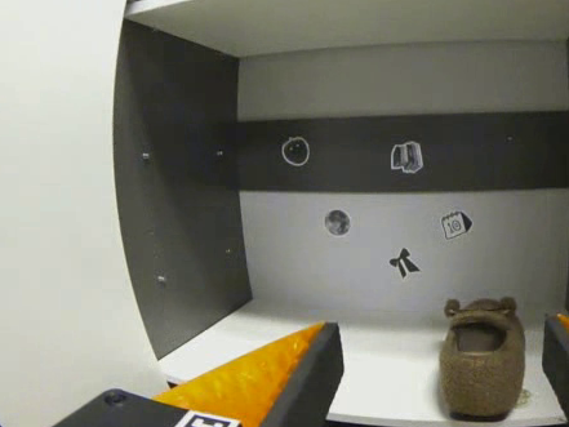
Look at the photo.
Which would the camera see as farther away: the point at (404, 354) or the point at (293, 143)?
=> The point at (293, 143).
Which would the camera see as farther away: the point at (130, 88) or the point at (456, 76)?
=> The point at (456, 76).
Which would the camera see as farther away: the point at (283, 125) or the point at (556, 416)?
=> The point at (283, 125).
Depth estimate for the point at (426, 290), please.
=> Roughly 59.5cm.
Work out how far the point at (130, 88) is from the point at (404, 354).
=> Roughly 46.9cm.
how far apart the point at (283, 125) and the point at (556, 416)
=> Roughly 57.0cm.
How far is it from the point at (456, 76) over to the point at (293, 143)?
=> Roughly 27.3cm.
